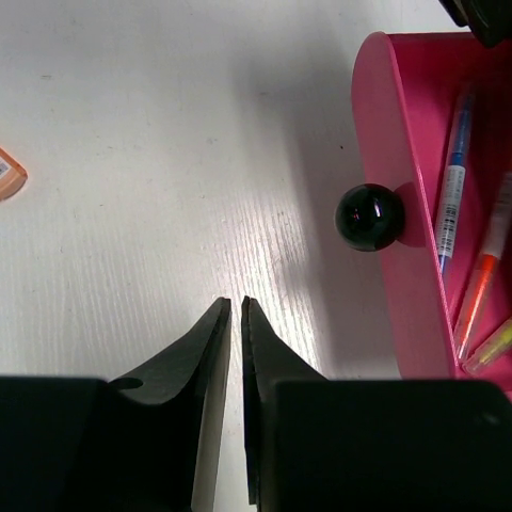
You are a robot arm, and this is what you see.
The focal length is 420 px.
**Fingertips: closer than 16 cm to the black knob at pixel x=371, y=213?**
yep

**Fingertips: closer than 30 cm to the blue pen at pixel x=459, y=144?**
yep

**Fingertips: closer than 27 cm to the thin orange pen at pixel x=511, y=187?**
yep

**Fingertips: closer than 30 cm to the pink drawer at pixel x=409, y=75?**
yep

